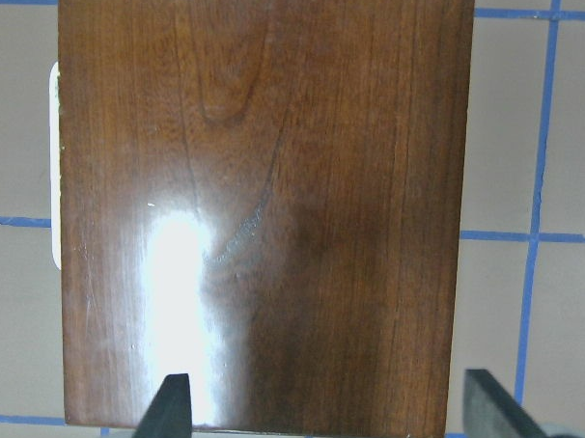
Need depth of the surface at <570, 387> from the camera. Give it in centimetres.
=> ~52.3 cm
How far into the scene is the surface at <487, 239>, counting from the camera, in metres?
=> ~0.506 m
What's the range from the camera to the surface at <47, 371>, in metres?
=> ~0.520 m
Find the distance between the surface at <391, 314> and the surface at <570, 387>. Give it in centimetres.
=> ~37.3 cm
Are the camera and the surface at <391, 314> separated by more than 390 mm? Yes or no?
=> no
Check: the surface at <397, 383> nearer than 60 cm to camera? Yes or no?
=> yes
